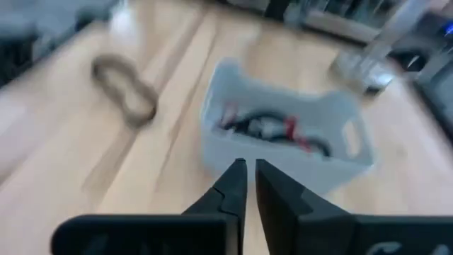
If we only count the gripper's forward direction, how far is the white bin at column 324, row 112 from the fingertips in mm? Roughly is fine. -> 218 mm forward.
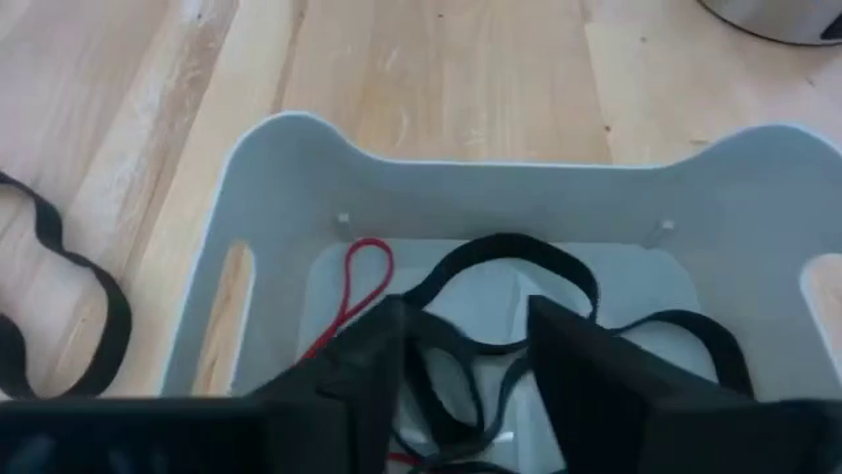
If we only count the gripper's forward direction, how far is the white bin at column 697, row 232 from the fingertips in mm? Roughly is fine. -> 64 mm forward.
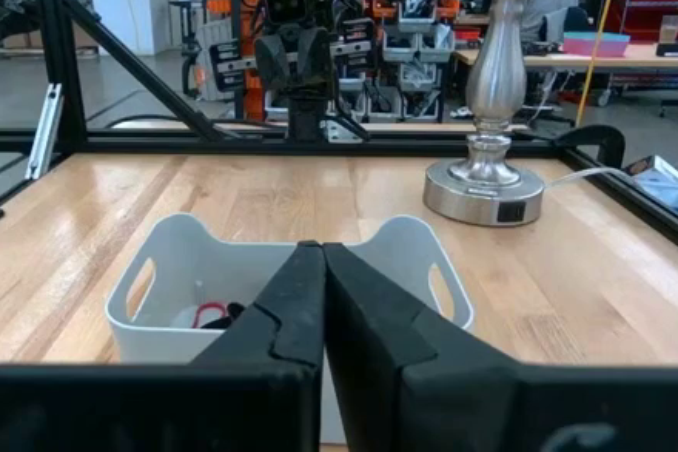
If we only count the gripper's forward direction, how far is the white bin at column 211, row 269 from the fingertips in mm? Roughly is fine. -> 221 mm forward.
